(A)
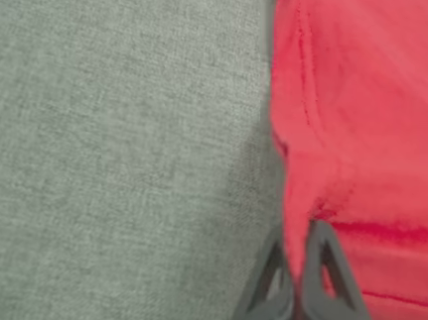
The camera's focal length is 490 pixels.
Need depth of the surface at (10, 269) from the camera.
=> approximately 12.9 centimeters
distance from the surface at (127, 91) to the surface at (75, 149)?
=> approximately 3.0 centimeters
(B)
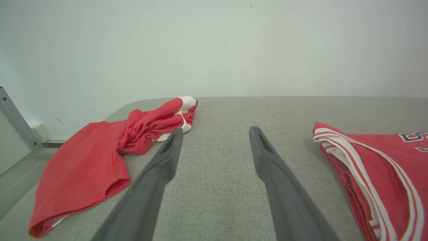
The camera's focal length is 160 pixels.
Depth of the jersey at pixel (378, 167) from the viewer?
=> approximately 20.0 centimeters
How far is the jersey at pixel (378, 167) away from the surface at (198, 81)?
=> approximately 56.8 centimeters
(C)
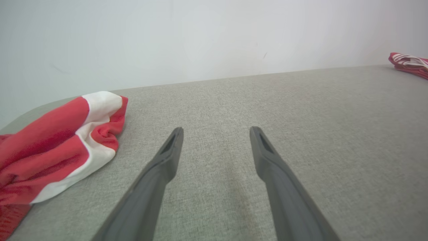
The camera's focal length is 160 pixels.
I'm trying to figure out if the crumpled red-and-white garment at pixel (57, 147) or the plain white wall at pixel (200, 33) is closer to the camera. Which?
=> the crumpled red-and-white garment
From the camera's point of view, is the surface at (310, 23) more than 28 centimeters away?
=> yes
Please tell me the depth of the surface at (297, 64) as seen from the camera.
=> approximately 55.1 centimeters
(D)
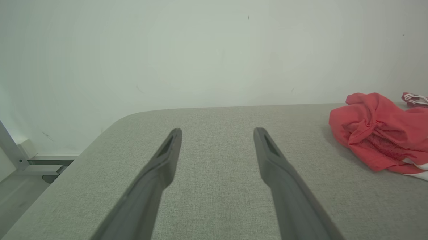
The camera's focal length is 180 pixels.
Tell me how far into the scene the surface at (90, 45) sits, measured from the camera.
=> approximately 61.3 centimeters
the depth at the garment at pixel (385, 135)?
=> approximately 25.6 centimeters
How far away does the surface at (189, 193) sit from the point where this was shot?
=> approximately 24.9 centimeters
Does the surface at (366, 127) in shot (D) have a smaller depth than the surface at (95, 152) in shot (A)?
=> no
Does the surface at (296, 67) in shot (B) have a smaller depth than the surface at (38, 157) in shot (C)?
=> no
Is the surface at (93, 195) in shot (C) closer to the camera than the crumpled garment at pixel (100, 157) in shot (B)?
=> yes
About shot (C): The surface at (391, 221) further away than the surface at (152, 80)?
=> no
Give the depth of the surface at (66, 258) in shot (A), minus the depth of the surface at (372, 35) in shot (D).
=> -46.9 centimeters
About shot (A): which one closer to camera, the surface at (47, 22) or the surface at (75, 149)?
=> the surface at (75, 149)
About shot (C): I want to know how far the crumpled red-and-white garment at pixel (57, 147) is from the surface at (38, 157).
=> approximately 1.3 centimeters
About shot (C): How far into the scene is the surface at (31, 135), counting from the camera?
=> approximately 12.2 centimeters
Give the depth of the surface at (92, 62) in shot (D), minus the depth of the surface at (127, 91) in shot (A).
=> 46.4 centimeters
